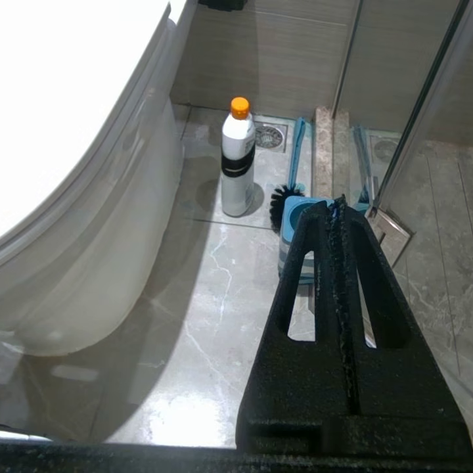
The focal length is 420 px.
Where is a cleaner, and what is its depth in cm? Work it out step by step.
Location: (236, 165)
Endpoints: (221, 156), (254, 157)
Size in the image = √((254 - 221)² + (157 - 156)²) = 33 px
Physical size ≈ 6.3 cm
Distance from the camera = focal length × physical size / size in the image = 420 × 6.3 / 33 = 80.2 cm
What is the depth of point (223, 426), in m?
0.677
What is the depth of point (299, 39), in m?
0.925
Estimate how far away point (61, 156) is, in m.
0.420
